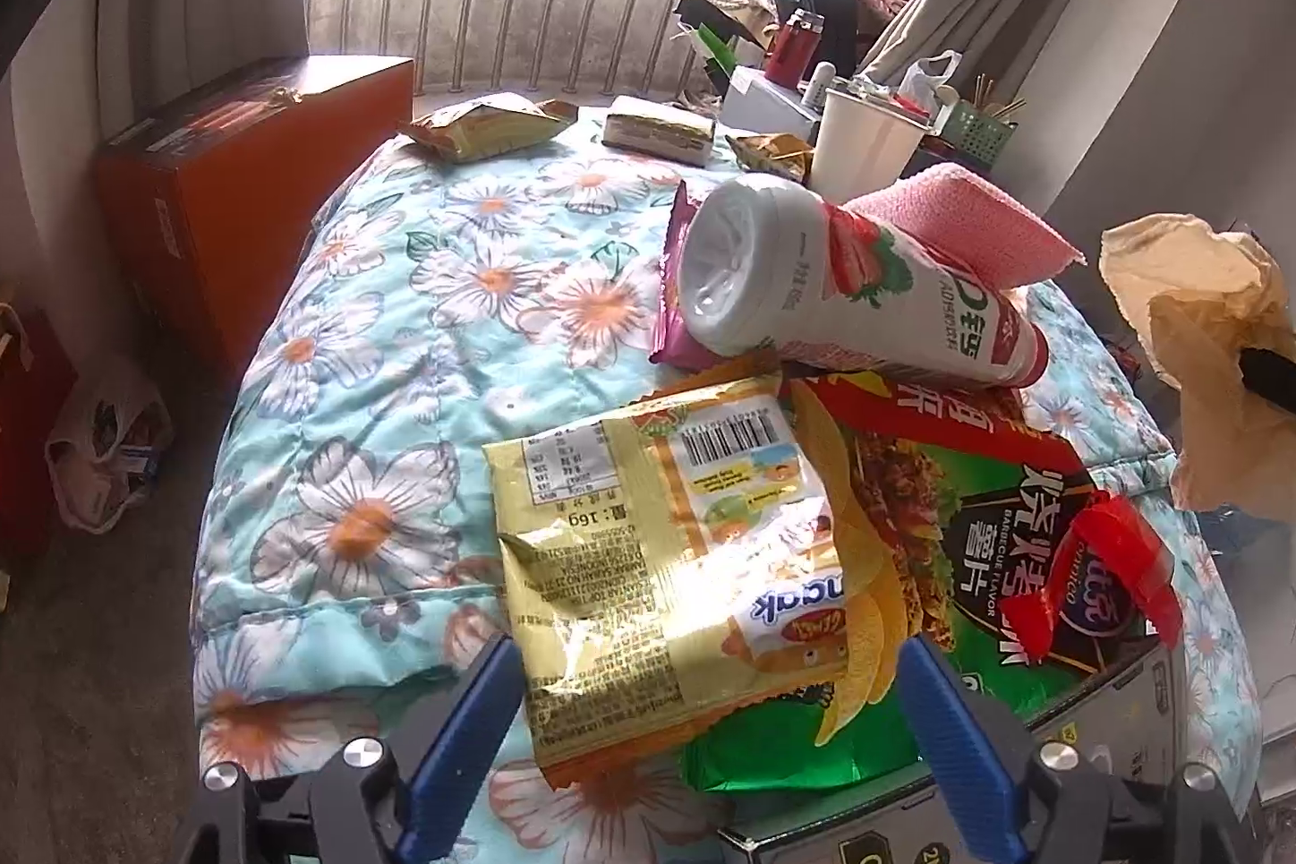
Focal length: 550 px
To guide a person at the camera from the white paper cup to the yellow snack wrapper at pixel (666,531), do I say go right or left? left
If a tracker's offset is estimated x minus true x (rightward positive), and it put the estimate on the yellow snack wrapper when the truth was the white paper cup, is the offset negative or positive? negative
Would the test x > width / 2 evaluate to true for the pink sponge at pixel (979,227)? yes
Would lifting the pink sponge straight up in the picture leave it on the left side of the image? no
